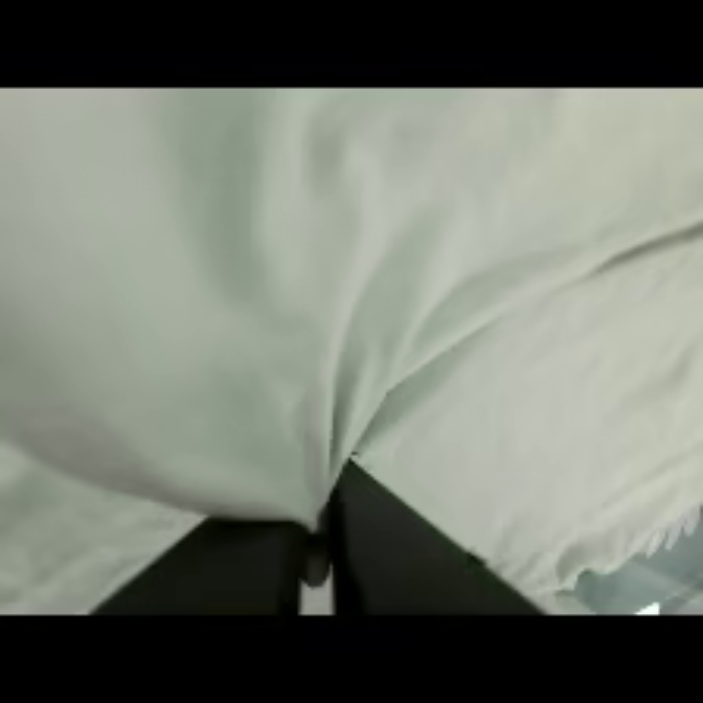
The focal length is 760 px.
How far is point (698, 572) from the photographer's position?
0.489 meters

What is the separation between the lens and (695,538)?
46.4 cm
